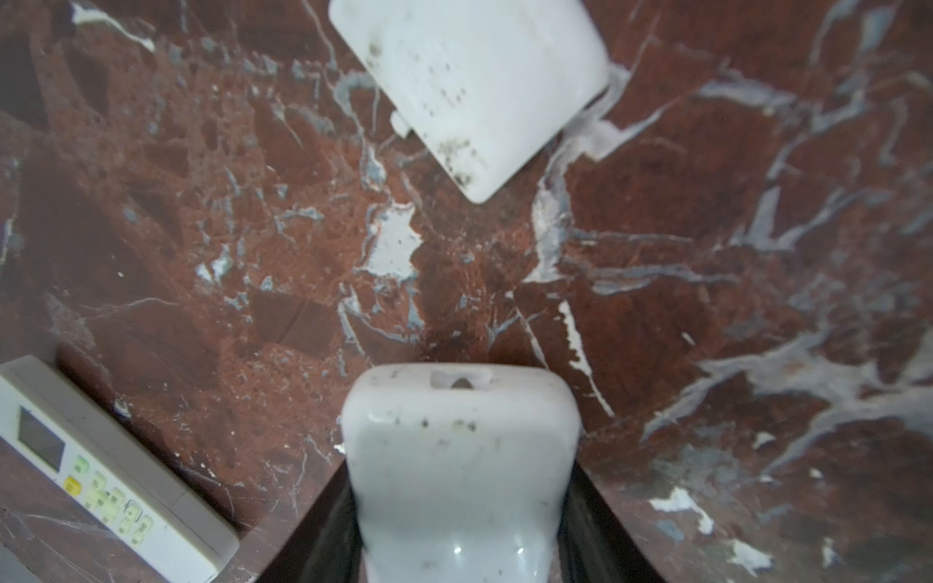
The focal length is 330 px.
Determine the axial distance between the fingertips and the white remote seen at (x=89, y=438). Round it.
4 centimeters
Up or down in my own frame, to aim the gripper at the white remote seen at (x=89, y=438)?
Down
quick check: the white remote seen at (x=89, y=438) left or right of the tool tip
Left
